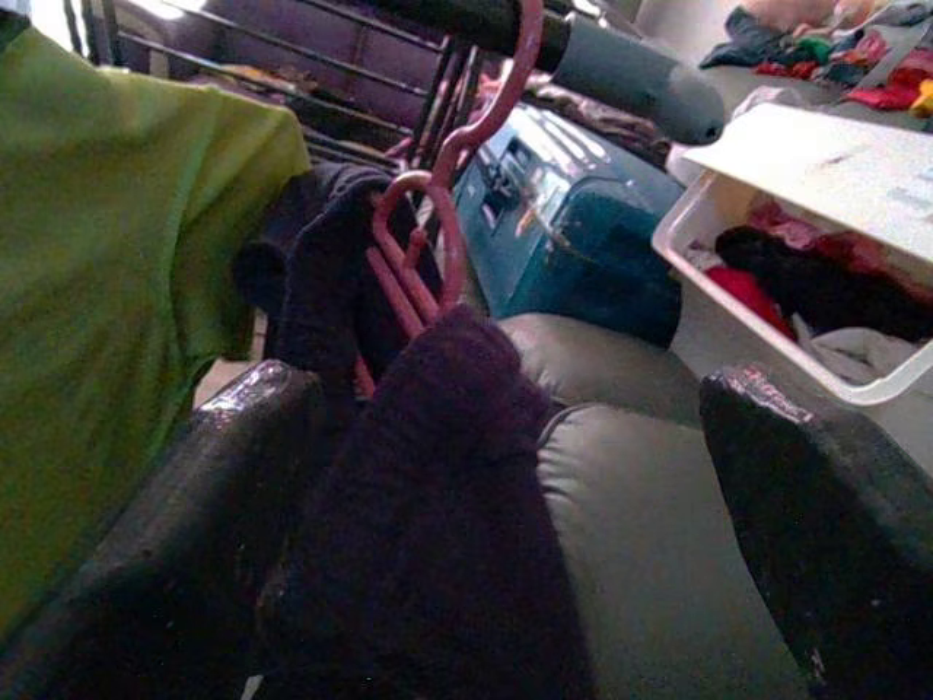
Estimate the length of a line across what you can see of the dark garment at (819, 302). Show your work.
Physical size ~ 6.4 cm
Edges: (811, 325), (834, 262)
Apparent size = sqrt((834 - 811)**2 + (325 - 262)**2) = 67 px
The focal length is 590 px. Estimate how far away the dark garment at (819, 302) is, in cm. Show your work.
Depth = focal length * physical size / apparent size = 590 * 6.4 / 67 = 56.4 cm
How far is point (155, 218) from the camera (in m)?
0.276
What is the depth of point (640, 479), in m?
0.440
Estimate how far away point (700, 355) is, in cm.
64.1
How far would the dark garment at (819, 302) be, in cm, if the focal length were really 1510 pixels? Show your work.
Depth = focal length * physical size / apparent size = 1510 * 6.4 / 67 = 144.2 cm
